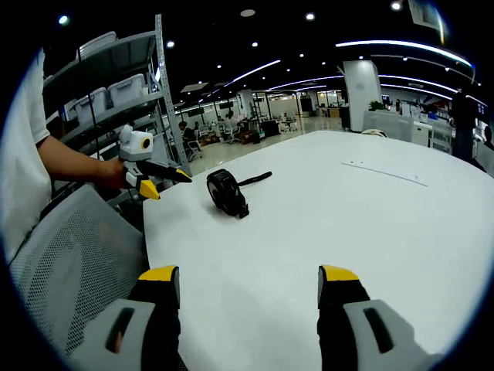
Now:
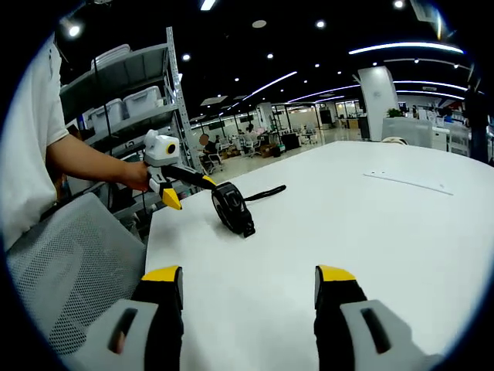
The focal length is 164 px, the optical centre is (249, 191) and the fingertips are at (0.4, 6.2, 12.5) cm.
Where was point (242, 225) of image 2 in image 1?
[237, 207]
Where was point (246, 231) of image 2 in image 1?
[241, 213]
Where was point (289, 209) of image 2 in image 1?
[277, 194]
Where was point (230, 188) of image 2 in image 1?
[226, 175]
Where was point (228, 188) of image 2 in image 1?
[224, 175]
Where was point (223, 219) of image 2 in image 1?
[218, 203]
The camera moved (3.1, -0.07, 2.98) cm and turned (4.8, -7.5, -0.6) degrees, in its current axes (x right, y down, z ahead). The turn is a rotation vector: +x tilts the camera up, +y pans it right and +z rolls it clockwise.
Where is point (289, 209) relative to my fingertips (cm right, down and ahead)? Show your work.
In image 1: (277, 194)
Lens distortion: too large to triangulate
Depth by eye ≈ 33.0 cm
Right of the camera ≈ 8.3 cm
Down from the camera ≈ 3.7 cm
From the fingertips = (right, down, depth) - fingertips = (8.3, 3.7, 33.0) - (0.4, 6.2, 12.5) = (7.9, -2.5, 20.5) cm
Between the fingers? no
